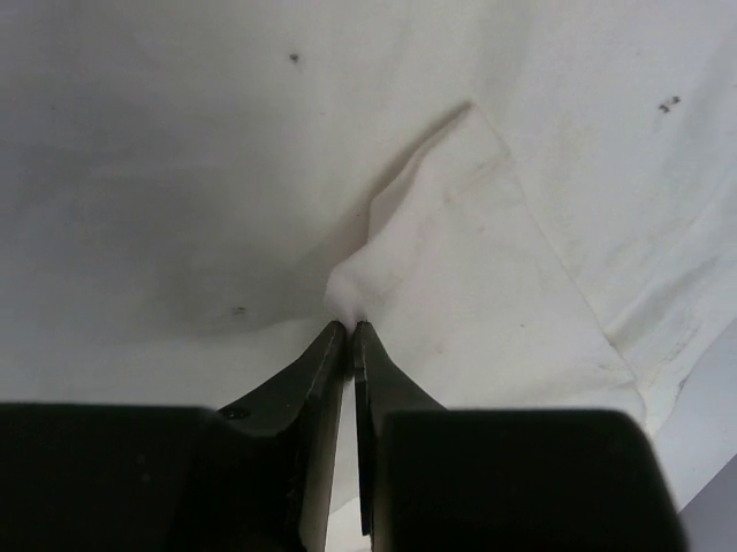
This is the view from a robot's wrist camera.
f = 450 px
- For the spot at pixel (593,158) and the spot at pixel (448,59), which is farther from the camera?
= spot at pixel (593,158)
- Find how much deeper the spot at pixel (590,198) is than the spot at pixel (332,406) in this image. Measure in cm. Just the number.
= 4.7
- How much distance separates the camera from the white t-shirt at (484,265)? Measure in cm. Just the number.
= 16.5
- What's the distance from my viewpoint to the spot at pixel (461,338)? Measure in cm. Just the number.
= 18.4
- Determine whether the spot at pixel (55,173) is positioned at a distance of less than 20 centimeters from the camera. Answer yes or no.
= Yes.
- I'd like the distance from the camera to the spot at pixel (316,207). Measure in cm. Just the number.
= 13.2
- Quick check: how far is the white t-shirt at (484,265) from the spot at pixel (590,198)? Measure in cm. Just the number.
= 4.7
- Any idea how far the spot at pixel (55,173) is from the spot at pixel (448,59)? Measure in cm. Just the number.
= 10.3
